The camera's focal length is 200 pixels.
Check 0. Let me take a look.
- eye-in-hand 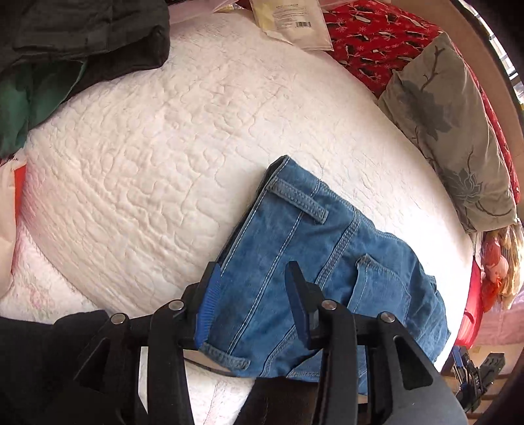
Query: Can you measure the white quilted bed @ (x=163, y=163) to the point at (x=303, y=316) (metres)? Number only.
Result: 0.169
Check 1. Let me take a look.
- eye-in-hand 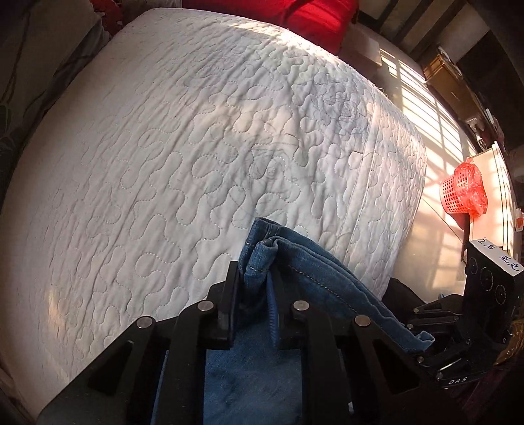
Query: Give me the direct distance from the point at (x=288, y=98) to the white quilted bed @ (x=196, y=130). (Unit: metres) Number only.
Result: 0.142
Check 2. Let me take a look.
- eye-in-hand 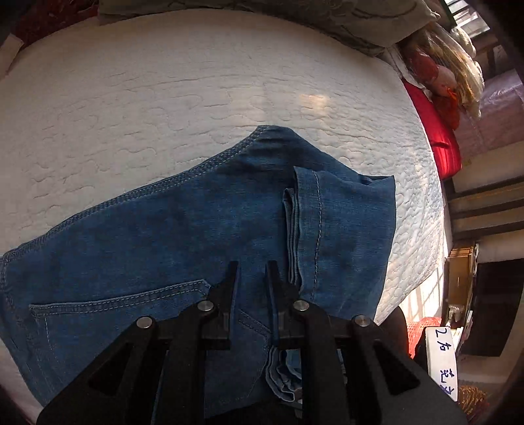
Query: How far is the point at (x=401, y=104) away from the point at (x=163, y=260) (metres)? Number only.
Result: 0.563
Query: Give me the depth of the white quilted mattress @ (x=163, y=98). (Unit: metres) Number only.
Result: 0.146
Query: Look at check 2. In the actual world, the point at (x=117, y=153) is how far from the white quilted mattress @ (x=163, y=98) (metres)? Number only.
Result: 0.065
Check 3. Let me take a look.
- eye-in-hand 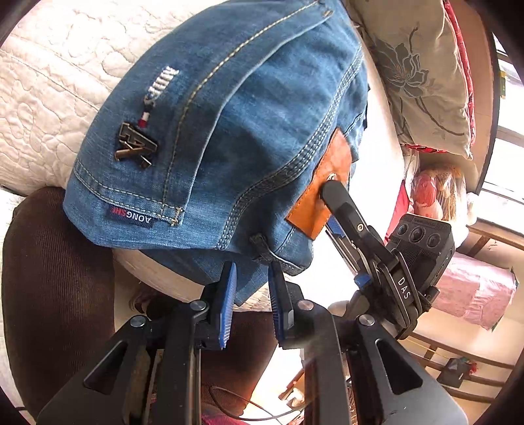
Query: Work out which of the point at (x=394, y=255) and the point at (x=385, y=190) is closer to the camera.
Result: point at (x=394, y=255)
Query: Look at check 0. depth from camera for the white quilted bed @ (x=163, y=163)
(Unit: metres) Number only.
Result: 0.170
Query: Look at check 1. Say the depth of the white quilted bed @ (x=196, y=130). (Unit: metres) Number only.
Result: 0.230
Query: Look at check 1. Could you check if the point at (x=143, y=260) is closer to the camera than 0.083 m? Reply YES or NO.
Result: NO
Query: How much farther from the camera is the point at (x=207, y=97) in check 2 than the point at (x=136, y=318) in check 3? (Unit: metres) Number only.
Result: 0.098
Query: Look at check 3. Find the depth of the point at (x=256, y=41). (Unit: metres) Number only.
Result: 0.081
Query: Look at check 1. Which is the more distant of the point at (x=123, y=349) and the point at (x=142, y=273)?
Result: point at (x=142, y=273)
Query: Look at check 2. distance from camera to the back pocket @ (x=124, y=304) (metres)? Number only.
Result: 0.102
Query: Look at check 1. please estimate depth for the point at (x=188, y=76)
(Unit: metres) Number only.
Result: 0.236
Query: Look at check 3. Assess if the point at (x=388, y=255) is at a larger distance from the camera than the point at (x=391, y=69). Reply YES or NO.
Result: NO
